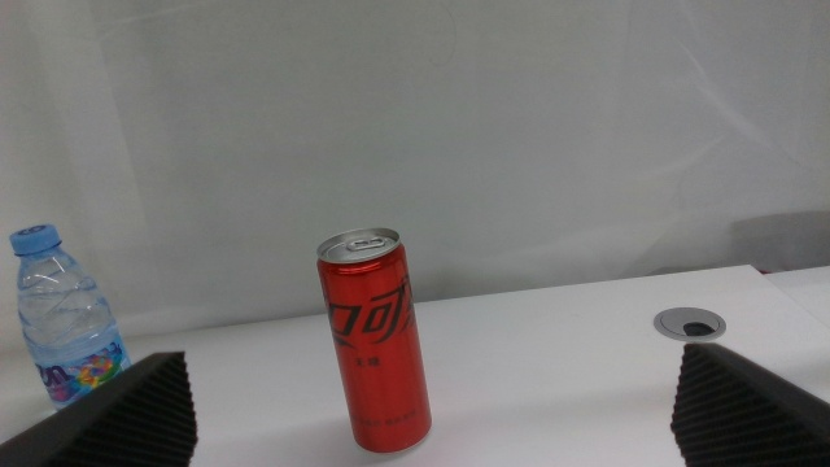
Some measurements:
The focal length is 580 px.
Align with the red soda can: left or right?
Left.
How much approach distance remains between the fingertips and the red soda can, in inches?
8.5 inches.
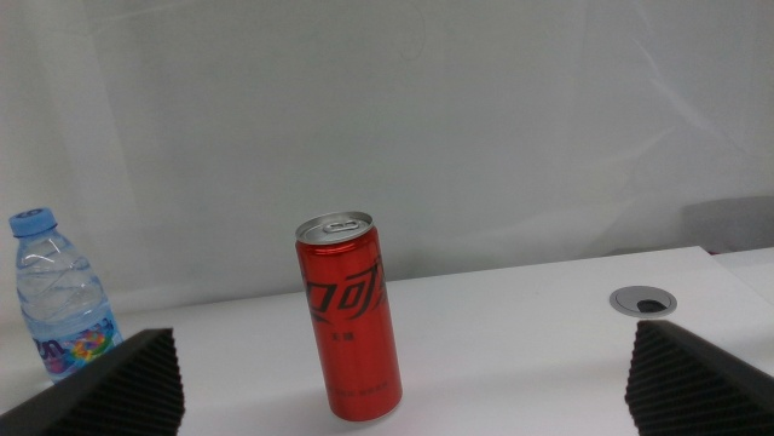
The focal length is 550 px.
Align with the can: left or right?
Left.
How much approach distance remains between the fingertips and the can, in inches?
8.5 inches.
